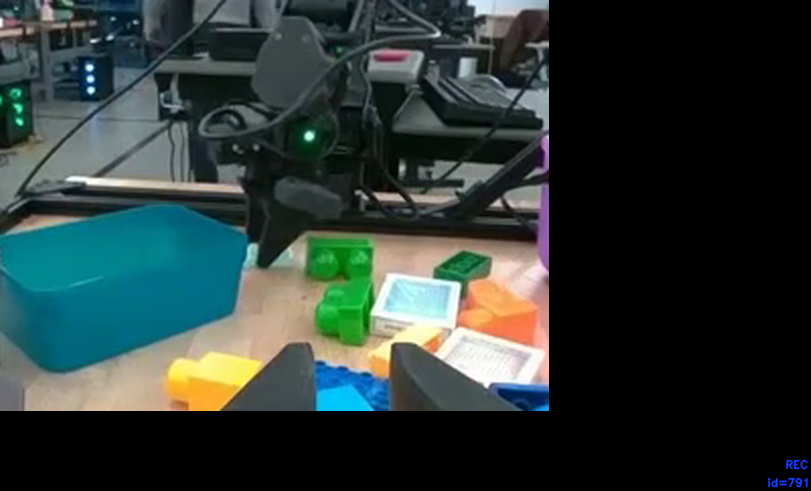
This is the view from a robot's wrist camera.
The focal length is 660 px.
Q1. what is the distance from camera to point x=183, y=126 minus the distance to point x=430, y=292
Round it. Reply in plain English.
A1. by 87 centimeters

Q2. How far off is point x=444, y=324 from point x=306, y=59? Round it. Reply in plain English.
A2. Just about 24 centimeters.

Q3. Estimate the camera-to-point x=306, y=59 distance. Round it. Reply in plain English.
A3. About 54 centimeters.

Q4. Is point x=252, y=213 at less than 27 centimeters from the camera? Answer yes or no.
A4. no

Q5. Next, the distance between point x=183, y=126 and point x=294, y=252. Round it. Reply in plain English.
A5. About 79 centimeters.

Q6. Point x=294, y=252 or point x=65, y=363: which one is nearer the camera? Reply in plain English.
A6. Looks like point x=65, y=363.

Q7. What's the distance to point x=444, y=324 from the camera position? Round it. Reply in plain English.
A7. Maybe 49 centimeters.

